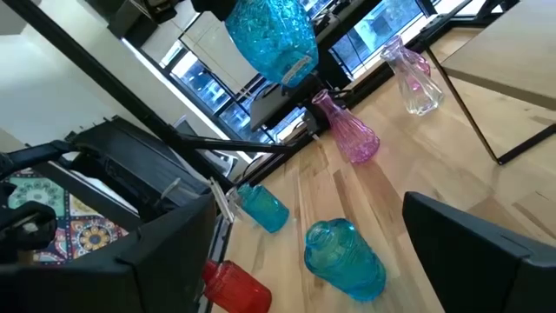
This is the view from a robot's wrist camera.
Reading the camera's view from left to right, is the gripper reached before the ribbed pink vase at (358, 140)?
yes

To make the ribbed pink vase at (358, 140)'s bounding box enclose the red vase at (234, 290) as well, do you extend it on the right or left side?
left

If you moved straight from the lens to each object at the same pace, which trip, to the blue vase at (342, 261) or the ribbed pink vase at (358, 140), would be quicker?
the blue vase

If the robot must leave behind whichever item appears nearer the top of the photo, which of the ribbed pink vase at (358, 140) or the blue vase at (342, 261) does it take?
the blue vase

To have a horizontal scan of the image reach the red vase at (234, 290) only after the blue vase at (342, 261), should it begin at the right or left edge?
right

